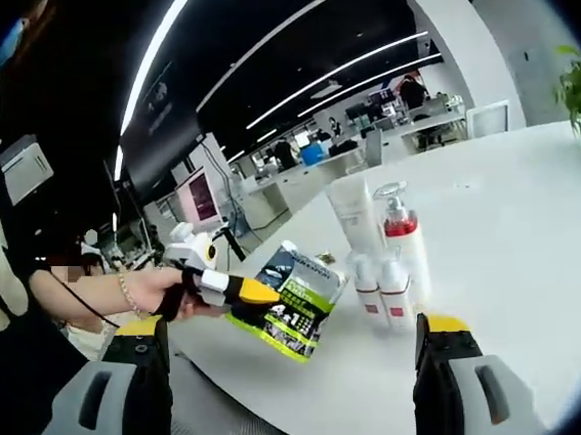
Prompt: I'd like to know which is nearer the camera: the spot at pixel (178, 385) or the spot at pixel (423, 341). Return JSON.
Response: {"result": "spot at pixel (423, 341)"}

Prompt: what depth is the spot at pixel (339, 243) at
(Unit: m) Return JSON.
Response: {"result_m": 0.537}

Prompt: Does the camera see the spot at pixel (257, 357) from a shorter distance than the spot at pixel (323, 70)? Return JSON.
Response: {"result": true}

Prompt: Need to know how much deeper the spot at pixel (236, 64) is than the spot at pixel (268, 383). (Unit: m) Return JSON.
Response: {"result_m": 2.370}

